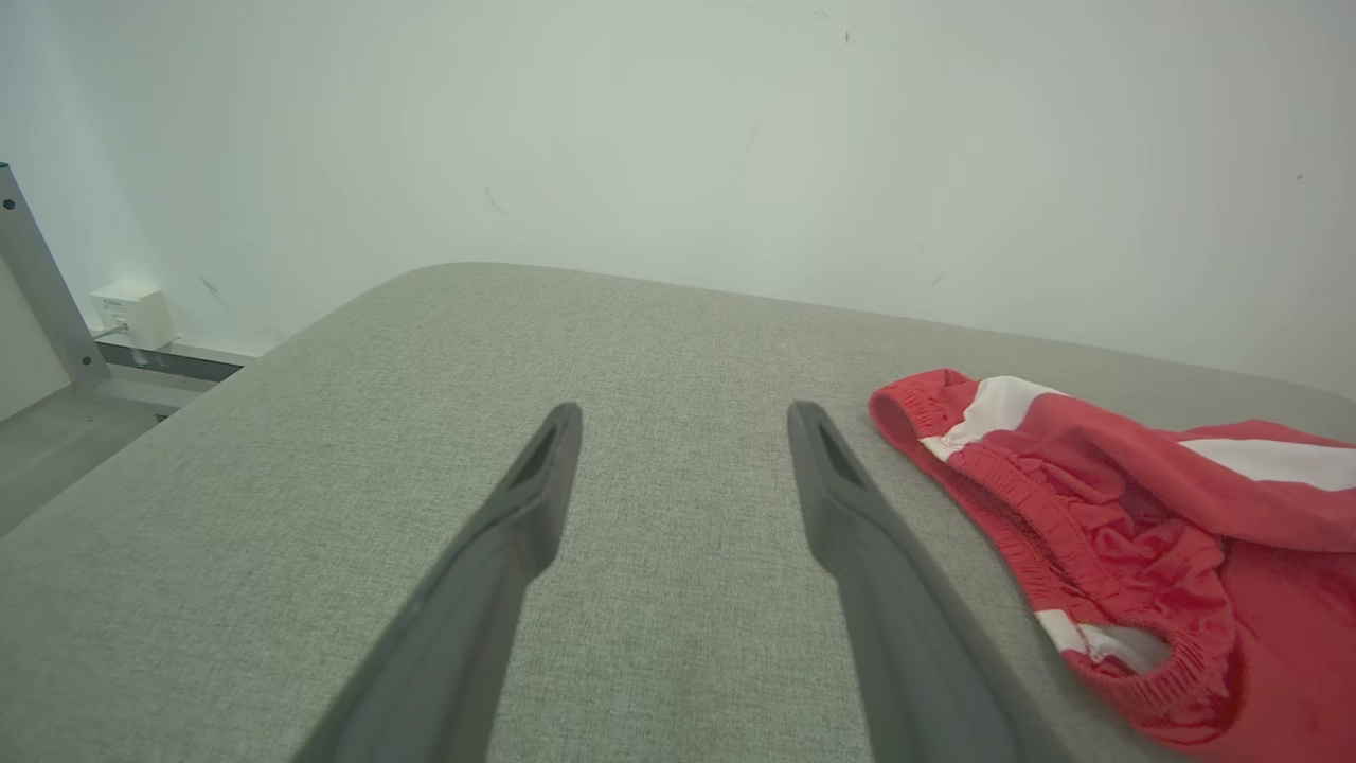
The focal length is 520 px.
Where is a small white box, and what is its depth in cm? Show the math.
Position in the image: (129, 313)
Endpoints: (120, 281), (151, 348)
Size in pixels = √((151 − 120)² + (348 − 281)²) = 74 px
Actual size ≈ 11.8 cm
Depth = focal length × actual size / size in pixels = 520 × 11.8 / 74 = 82.9 cm
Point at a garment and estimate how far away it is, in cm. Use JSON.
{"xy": [1144, 531], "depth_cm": 23.2}
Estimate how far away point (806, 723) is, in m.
0.185
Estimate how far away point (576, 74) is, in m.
0.578
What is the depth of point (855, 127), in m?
0.580
